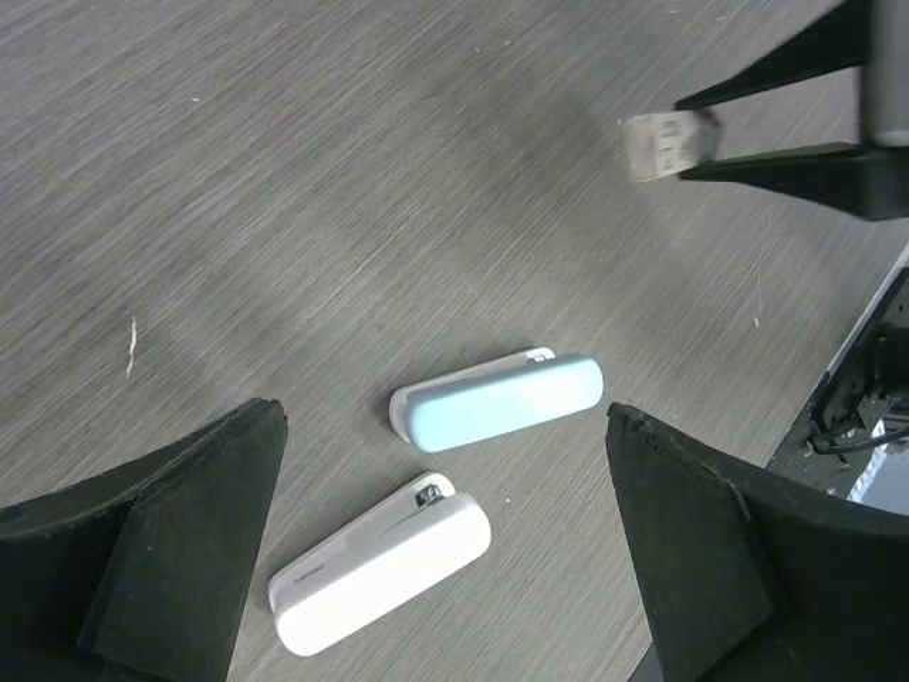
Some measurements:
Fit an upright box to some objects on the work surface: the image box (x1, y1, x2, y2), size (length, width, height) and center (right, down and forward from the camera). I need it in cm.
1. white stapler: [268, 473, 491, 656], [10.3, 2.9, 5.5], [-3.7, 10.3, 26.5] cm

